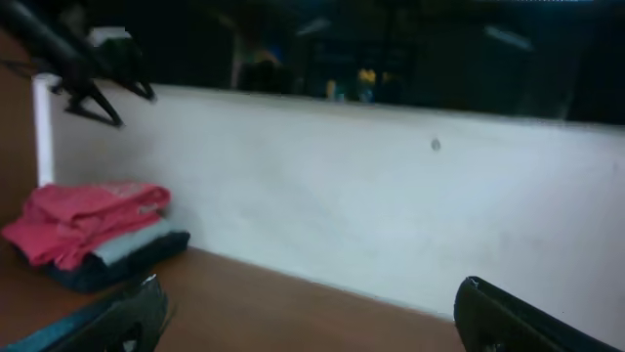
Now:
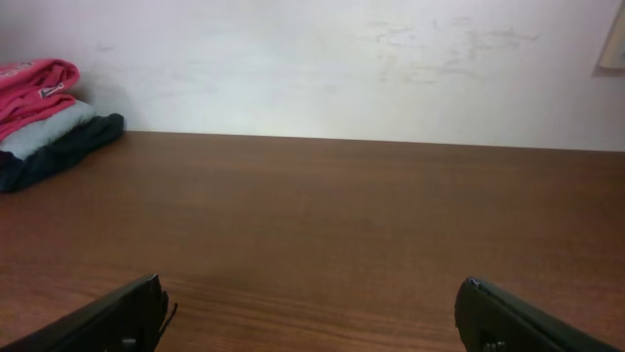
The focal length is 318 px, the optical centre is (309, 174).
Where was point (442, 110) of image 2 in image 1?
hidden
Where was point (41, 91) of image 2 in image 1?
[139, 209]
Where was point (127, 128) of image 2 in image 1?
[190, 244]
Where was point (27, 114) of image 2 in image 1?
[123, 226]
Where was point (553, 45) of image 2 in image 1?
[578, 257]
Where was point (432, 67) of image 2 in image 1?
[464, 253]
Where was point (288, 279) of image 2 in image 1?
out of view
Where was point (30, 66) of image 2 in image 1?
[140, 189]
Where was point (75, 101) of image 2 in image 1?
[160, 218]
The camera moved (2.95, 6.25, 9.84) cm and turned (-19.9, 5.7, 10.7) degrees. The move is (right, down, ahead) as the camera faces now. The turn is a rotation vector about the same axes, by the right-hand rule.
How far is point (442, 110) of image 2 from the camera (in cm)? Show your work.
In image 1: hidden, so can't triangulate
Depth ≈ 56.4 cm
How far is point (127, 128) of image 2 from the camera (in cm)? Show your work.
In image 1: (190, 244)
Lens distortion: small
With the camera's turn undone = (190, 244) rotated by (19.9, -5.7, -10.7) degrees = (161, 158)
Shift in x = 161 - 127 = 34 px
Pixels from centre = 161 - 309 = -148 px
Depth = (focal length · move right - pixels from centre · move ahead) / shift = (318 · 2.95 - (-148) · 9.84) / 34 = (938.1 - (-1456.32)) / 34 = 2394.42 / 34 = 70.4 cm
